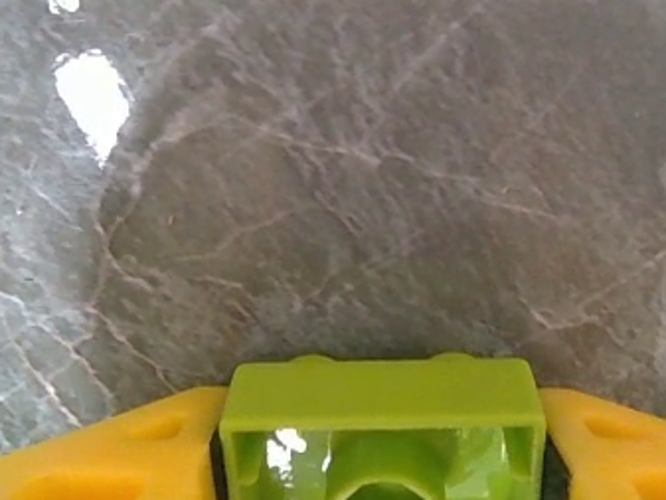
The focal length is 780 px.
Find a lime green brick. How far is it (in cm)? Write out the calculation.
Pixel: (382, 477)
Endpoints: (228, 483), (538, 483)
Size in pixels = 538 − 228 = 310 px
Physical size ≈ 3.1 cm
Depth = focal length × physical size ÷ size in pixels = 780 × 3.1 ÷ 310 = 7.8 cm
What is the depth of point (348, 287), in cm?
8.6
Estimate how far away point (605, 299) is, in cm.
8.6
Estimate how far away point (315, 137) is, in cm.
7.9
